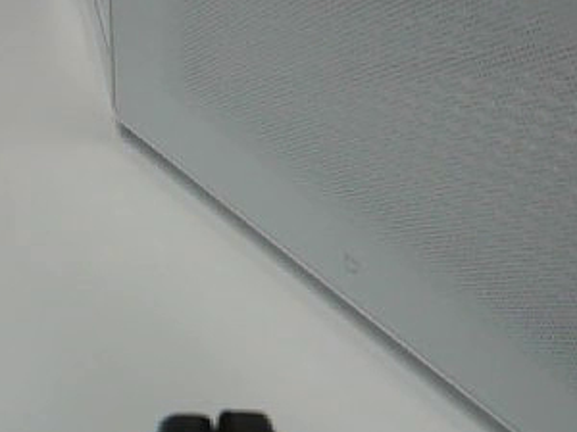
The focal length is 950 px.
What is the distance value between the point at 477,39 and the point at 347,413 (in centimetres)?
17.3

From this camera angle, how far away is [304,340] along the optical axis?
1.392ft

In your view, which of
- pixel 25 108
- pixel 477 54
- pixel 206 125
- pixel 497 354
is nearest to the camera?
pixel 477 54

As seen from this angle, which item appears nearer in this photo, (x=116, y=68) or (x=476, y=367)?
(x=476, y=367)

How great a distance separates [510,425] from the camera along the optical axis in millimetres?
393

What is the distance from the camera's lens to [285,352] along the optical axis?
418 millimetres

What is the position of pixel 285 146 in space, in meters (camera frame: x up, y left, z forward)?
(0.029, 0.001, 0.403)

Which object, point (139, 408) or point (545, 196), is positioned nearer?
point (545, 196)

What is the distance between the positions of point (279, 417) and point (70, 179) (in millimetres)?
167

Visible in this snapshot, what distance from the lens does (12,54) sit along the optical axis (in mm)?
531

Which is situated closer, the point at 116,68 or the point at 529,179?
the point at 529,179

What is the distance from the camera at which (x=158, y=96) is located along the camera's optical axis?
456 millimetres

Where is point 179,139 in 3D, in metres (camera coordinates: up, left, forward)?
(0.038, 0.053, 0.461)

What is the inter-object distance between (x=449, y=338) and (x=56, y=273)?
0.586 ft

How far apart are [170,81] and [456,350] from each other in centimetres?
17.9

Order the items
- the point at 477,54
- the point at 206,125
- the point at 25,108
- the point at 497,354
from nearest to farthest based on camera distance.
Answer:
the point at 477,54 → the point at 497,354 → the point at 206,125 → the point at 25,108

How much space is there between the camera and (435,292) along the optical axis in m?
0.383

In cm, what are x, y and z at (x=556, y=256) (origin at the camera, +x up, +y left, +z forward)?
(-1.4, -8.9, 32.5)

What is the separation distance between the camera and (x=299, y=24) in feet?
1.176

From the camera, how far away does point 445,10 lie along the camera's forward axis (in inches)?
12.11

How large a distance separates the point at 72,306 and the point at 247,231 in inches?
3.71

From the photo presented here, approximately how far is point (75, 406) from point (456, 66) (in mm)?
205

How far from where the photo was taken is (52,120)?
49.9 cm
